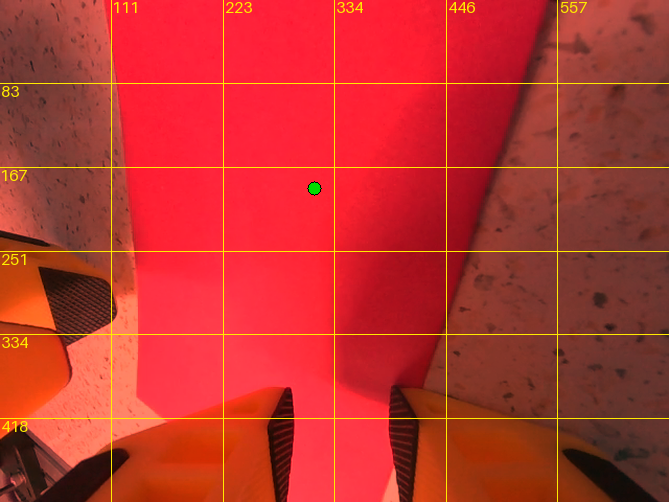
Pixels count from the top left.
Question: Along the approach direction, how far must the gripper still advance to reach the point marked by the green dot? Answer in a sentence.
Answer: I'd say 1.5 cm.

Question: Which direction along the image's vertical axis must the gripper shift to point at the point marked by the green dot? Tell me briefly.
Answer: Needs to go up.

